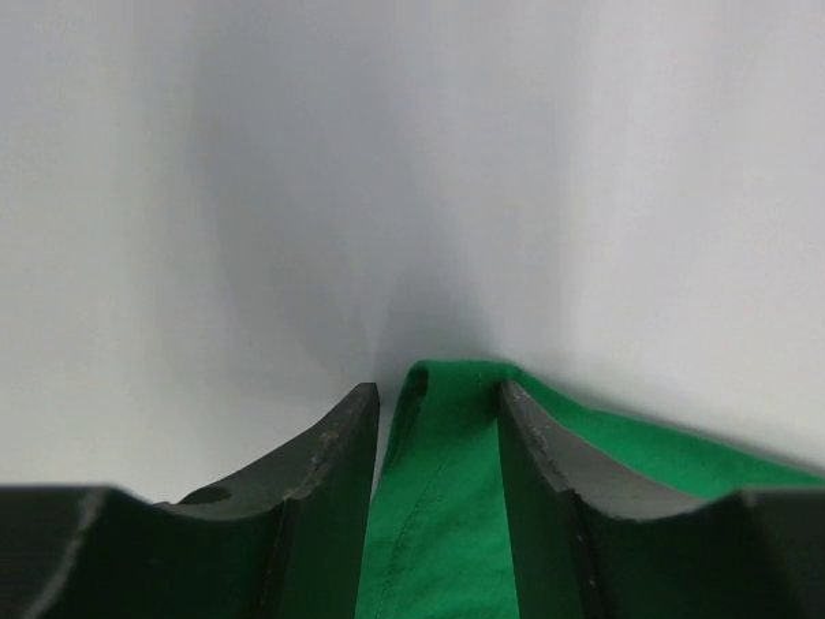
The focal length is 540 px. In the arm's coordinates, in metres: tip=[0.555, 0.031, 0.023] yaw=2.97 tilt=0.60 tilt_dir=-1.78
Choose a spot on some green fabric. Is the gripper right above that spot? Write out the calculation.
Green fabric: at (439, 593)
Where the gripper would land: (434, 387)
Gap right in the picture ~ 0.000 m
Gap up in the picture ~ -0.075 m
Picture right, in the arm's axes = (cos(yaw), sin(yaw)) = (cos(2.97), sin(2.97)) = (-0.985, 0.171)
Picture up, in the arm's axes = (-sin(yaw), cos(yaw)) = (-0.171, -0.985)
Move = gap right * picture right + gap up * picture up = 0.000 * (-0.985, 0.171) + (-0.075) * (-0.171, -0.985) = (0.013, 0.074) m
Goal = tip + move = (0.555, 0.031) + (0.013, 0.074) = (0.568, 0.105) m
Length of the move = sqrt(0.013**2 + 0.074**2) = 0.075 m
Lined up (within 0.02 m)? 0.075 >= 0.02, so no
